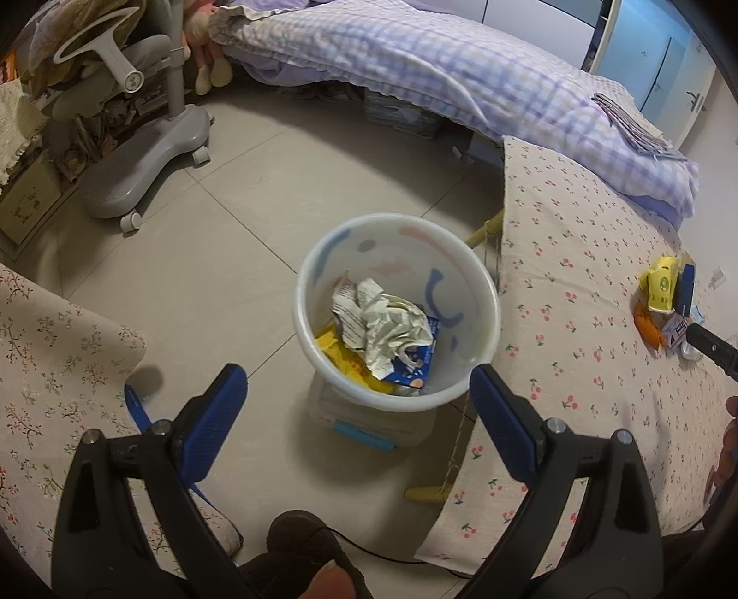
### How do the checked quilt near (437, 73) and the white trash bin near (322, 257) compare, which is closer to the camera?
white trash bin

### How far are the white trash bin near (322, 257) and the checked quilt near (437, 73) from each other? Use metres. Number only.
0.542

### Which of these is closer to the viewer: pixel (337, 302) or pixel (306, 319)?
pixel (306, 319)

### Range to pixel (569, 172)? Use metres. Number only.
0.348

